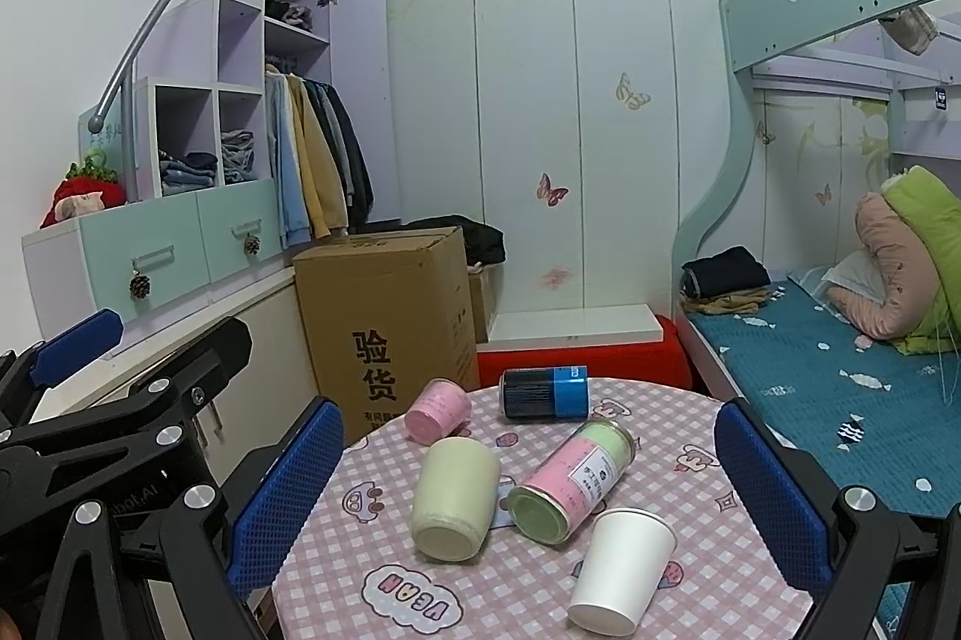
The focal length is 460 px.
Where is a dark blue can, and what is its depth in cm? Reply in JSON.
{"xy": [544, 393], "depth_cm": 55.9}
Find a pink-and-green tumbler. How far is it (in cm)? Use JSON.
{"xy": [570, 478], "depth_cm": 37.5}
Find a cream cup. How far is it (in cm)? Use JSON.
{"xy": [453, 495], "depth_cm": 35.9}
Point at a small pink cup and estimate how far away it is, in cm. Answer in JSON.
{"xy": [437, 410], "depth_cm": 53.4}
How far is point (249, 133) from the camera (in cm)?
120.9
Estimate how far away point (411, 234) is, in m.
1.385
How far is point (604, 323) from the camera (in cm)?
172.3
